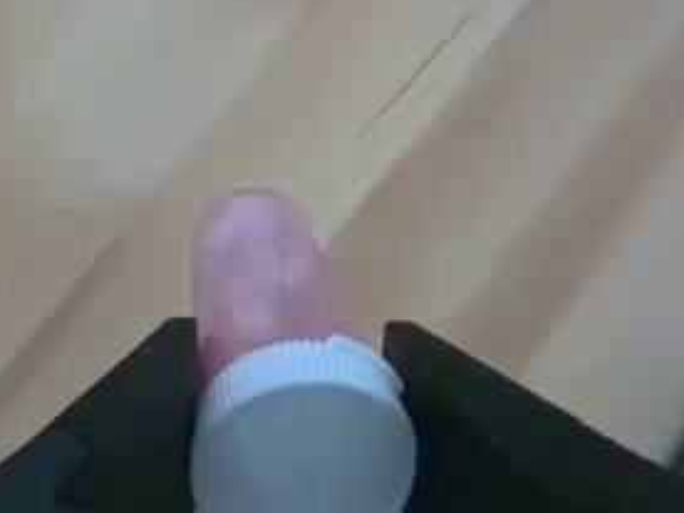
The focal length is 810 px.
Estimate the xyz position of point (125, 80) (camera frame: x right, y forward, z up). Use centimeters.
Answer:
(-5.4, 19.3, 4.4)

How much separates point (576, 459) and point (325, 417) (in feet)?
0.091

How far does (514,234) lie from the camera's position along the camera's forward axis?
0.245 meters

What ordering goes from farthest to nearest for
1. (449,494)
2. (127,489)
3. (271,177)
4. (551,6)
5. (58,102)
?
(551,6) > (271,177) > (58,102) > (449,494) > (127,489)

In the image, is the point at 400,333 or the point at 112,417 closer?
the point at 112,417

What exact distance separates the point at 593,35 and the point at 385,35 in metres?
0.068

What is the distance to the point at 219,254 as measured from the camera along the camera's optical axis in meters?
0.128

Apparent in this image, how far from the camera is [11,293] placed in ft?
0.615

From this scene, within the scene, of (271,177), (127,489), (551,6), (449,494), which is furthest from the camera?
(551,6)

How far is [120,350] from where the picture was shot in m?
0.201

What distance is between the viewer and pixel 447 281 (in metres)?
0.237

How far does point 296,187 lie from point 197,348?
0.122 meters

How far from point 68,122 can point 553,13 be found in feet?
0.471

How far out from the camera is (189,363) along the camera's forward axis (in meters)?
0.090

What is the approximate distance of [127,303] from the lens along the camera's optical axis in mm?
200

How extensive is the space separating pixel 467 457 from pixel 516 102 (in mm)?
176

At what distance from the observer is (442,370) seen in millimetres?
92

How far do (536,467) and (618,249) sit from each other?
20.3 centimetres

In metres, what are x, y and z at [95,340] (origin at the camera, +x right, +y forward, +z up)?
(-0.062, 0.197, -0.021)

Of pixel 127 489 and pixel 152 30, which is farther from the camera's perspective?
pixel 152 30

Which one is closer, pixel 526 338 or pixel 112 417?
pixel 112 417

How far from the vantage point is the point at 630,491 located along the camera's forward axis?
67 mm

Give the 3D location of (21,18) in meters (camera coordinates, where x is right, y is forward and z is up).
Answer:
(-0.076, 0.180, 0.057)
